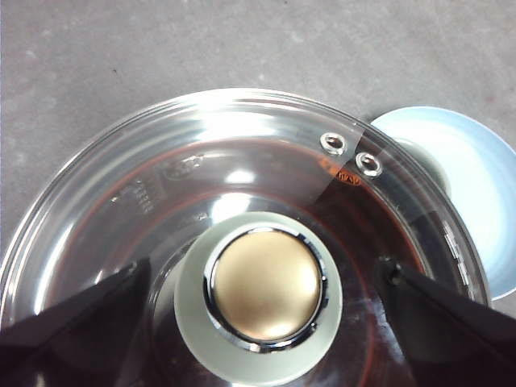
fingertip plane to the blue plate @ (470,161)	262mm.
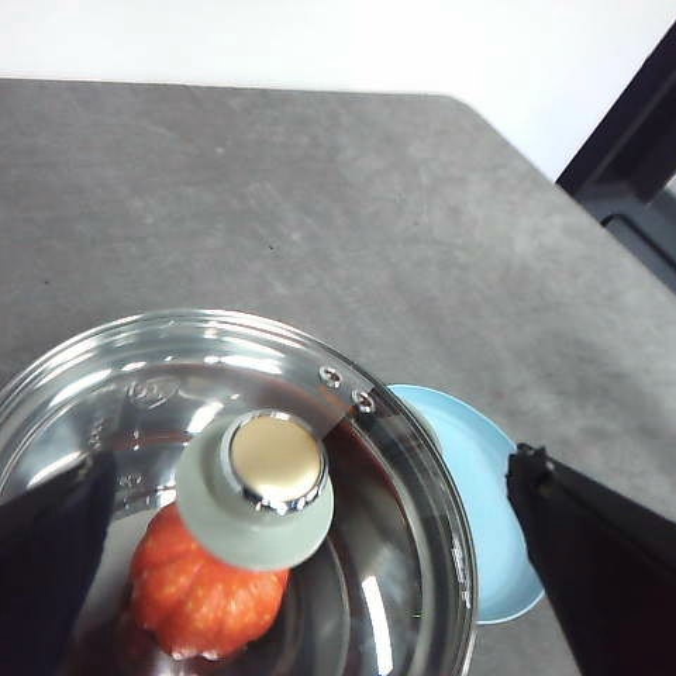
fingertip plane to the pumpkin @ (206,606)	115mm.
